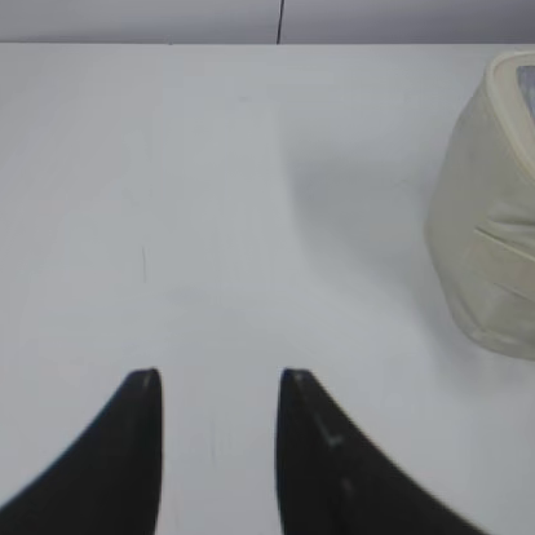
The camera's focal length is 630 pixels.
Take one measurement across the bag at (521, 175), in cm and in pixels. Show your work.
Physical size ≈ 20.0 cm
Edge pixels: (521, 49), (521, 358)
Size in pixels = 358 - 49 = 309 px
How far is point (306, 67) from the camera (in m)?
0.67
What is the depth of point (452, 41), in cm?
75.5
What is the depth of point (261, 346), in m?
0.42
